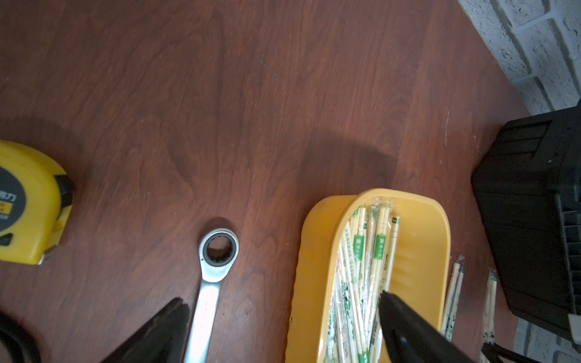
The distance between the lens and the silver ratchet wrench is 16.1 cm.
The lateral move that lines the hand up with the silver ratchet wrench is 5.7 cm left.
